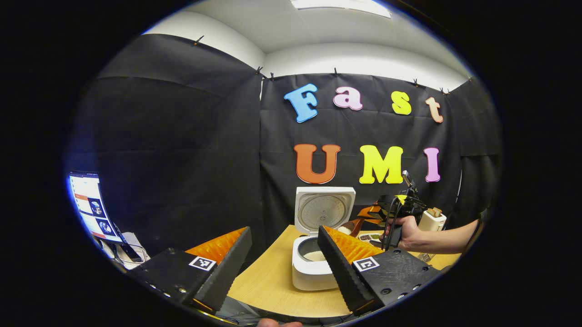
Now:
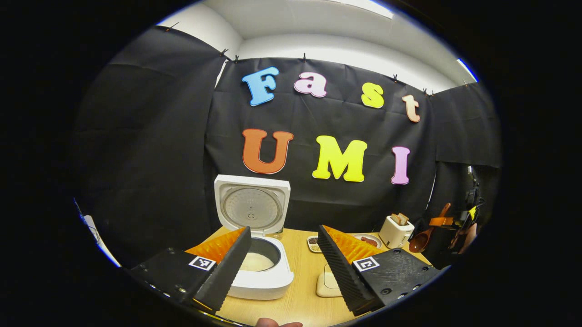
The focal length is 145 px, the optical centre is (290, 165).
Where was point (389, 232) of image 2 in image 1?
[426, 223]
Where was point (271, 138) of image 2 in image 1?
[321, 151]
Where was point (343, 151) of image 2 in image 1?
[383, 158]
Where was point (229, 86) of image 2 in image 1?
[272, 104]
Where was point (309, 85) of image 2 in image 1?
[346, 99]
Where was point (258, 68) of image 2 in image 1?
[297, 85]
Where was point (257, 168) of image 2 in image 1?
[310, 179]
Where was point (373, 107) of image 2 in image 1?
[403, 114]
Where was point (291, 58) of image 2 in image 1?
[323, 73]
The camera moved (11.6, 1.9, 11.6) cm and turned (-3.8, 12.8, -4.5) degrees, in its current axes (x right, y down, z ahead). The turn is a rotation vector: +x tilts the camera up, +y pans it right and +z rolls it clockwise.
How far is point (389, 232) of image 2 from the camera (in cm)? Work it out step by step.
Same point in image 1: (426, 223)
Lens distortion: too large to triangulate
Depth by eye: about 55.1 cm
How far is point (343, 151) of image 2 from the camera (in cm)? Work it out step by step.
Same point in image 1: (383, 158)
Lens distortion: too large to triangulate
Depth by eye: about 83.0 cm
